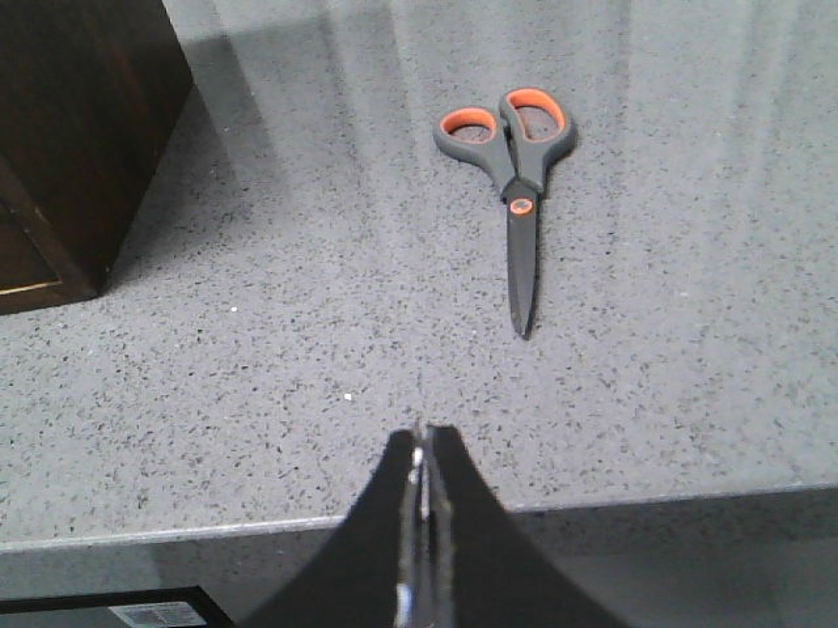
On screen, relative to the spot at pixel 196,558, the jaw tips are higher.
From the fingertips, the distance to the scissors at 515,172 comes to 25.2 cm.
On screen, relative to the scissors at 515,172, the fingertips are lower.
